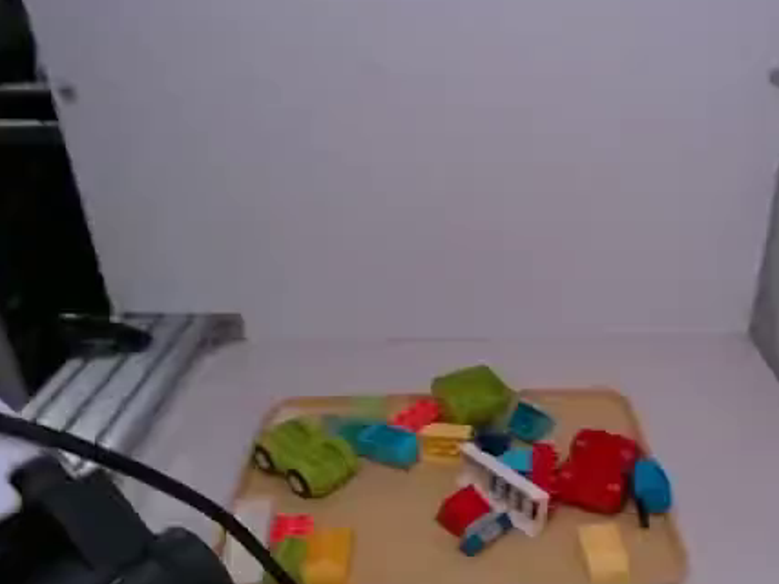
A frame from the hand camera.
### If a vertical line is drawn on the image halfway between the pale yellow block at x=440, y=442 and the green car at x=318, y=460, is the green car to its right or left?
Left

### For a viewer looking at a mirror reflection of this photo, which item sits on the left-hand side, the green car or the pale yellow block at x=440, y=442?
The pale yellow block

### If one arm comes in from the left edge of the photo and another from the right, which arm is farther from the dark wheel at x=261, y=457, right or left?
Right

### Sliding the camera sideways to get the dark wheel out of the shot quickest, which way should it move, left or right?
Right

